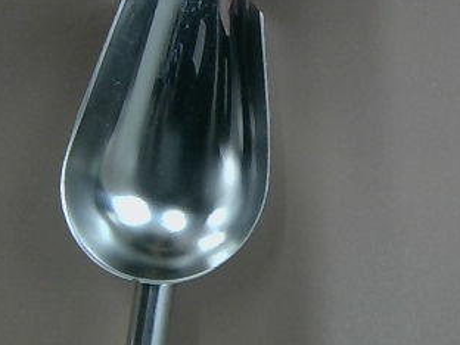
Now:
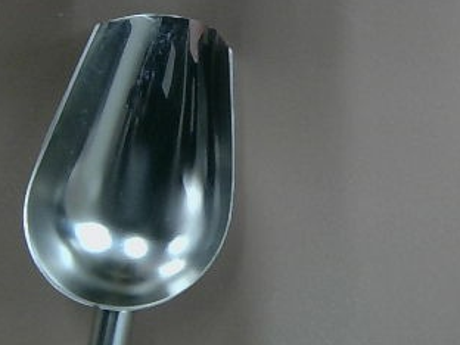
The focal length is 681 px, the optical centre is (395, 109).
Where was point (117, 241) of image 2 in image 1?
[155, 214]
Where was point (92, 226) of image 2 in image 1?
[129, 199]
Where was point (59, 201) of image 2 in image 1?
[96, 175]
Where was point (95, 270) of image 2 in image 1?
[134, 244]
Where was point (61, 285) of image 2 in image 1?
[100, 259]
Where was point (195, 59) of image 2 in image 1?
[226, 27]
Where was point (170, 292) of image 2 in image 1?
[210, 264]
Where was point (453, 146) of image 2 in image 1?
out of view
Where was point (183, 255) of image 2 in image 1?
[222, 228]
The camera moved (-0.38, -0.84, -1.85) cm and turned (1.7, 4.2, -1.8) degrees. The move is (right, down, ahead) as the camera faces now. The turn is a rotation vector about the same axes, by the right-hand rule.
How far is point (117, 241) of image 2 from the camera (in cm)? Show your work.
Match in image 1: (155, 214)
Lens distortion: small
With the camera's turn undone = (155, 214) rotated by (-1.7, -4.2, 1.8) degrees = (92, 230)
Parallax in x = 92 - 117 = -25 px
Pixels from centre = 92 - 395 = -303 px
Depth = (focal length * move right - pixels from centre * move ahead) / parallax = (681 * (-0.38) - (-303) * (-1.85)) / (-25) = (-258.78 - 560.55) / (-25) = -819.33 / (-25) = 32.8 cm
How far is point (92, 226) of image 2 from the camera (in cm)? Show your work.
Match in image 1: (129, 199)
Lens distortion: small
With the camera's turn undone = (129, 199) rotated by (-1.7, -4.2, 1.8) degrees = (65, 213)
Parallax in x = 65 - 92 = -27 px
Pixels from centre = 65 - 395 = -330 px
Depth = (focal length * move right - pixels from centre * move ahead) / parallax = (681 * (-0.38) - (-330) * (-1.85)) / (-27) = (-258.78 - 610.5) / (-27) = -869.28 / (-27) = 32.2 cm
